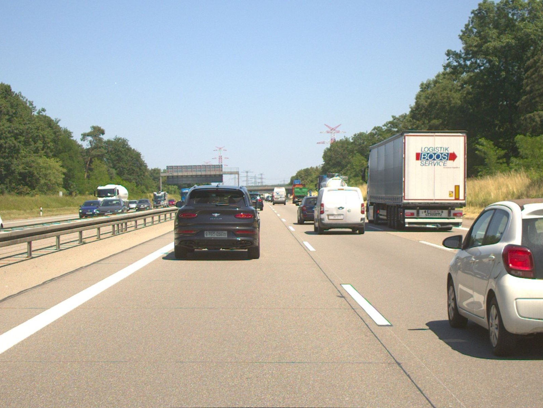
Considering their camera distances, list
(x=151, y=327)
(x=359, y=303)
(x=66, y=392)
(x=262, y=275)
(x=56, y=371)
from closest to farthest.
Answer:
(x=66, y=392)
(x=56, y=371)
(x=151, y=327)
(x=359, y=303)
(x=262, y=275)

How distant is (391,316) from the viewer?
1478 cm

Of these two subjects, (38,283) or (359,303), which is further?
(38,283)

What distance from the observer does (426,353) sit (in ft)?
36.8

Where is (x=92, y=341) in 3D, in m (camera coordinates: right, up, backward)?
(-1.86, -1.41, -12.04)

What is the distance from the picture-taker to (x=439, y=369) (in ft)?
33.6

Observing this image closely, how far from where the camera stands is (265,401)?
27.9 feet

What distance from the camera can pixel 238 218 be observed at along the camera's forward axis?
24580 millimetres

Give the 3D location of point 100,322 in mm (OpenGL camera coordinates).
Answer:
(-2013, -1391, -13721)

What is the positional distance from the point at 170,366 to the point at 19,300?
266 inches

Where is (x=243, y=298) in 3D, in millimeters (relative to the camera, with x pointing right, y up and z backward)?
(-414, -1365, -16955)

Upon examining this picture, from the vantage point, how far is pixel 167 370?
33.2ft

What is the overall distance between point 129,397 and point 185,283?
1102 centimetres

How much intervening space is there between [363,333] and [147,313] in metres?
3.22

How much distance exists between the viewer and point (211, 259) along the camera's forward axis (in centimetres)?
2694

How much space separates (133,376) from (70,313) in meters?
5.34

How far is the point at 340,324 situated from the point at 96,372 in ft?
14.8

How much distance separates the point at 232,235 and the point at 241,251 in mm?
1145

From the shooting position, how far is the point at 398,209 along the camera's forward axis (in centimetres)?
5556

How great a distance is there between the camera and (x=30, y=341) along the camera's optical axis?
1201 centimetres

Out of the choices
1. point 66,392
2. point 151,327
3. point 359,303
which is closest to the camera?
point 66,392

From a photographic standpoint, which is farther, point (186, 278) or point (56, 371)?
point (186, 278)

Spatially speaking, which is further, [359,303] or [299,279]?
[299,279]
